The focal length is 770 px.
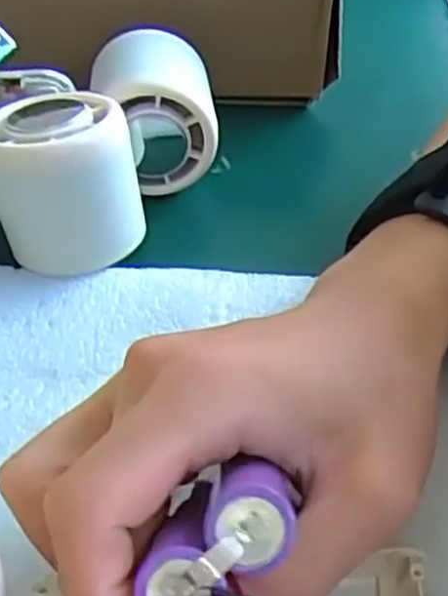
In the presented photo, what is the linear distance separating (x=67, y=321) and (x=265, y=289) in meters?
0.08

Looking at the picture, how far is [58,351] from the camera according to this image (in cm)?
27.4

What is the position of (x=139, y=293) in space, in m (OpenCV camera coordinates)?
(-0.032, -0.002, 0.293)

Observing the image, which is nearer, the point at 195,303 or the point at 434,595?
the point at 434,595

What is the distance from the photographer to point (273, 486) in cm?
17.1

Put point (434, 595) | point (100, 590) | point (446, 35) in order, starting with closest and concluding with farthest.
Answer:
point (100, 590) → point (434, 595) → point (446, 35)

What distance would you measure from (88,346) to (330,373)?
0.396 feet

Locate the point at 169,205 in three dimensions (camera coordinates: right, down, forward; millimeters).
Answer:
(-25, -43, 356)

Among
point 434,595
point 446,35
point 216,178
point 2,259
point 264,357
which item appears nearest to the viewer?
point 264,357

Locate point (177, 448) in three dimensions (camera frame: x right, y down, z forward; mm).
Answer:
(-10, 31, 157)

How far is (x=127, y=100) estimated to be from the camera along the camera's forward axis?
0.32 meters

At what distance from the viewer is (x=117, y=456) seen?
0.16 metres

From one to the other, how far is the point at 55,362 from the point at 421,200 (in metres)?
0.14

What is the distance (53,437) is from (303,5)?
0.27 meters

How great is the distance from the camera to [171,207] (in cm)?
35.6

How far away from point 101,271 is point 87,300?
0.02 meters

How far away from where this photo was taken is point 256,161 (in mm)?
384

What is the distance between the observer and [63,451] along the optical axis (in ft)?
0.61

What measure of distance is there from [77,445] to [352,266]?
105mm

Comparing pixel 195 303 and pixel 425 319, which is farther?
pixel 195 303

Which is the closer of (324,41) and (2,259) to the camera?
(2,259)

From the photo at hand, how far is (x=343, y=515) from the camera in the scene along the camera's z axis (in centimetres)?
17.0

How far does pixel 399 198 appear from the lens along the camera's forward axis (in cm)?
25.4
